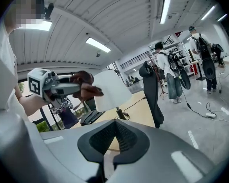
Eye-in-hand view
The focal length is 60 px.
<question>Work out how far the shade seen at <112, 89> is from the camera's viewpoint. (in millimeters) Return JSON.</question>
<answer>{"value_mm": 249}</answer>
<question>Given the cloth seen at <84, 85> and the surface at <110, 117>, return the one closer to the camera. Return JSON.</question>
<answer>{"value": "cloth seen at <84, 85>"}</answer>
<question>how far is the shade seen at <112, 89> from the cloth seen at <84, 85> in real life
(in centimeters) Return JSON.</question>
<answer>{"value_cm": 11}</answer>
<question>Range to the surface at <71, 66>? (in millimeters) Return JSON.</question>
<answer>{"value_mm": 2243}</answer>
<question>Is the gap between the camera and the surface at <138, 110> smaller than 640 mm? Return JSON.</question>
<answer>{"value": true}</answer>
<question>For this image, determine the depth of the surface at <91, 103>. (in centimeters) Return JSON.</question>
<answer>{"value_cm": 213}</answer>
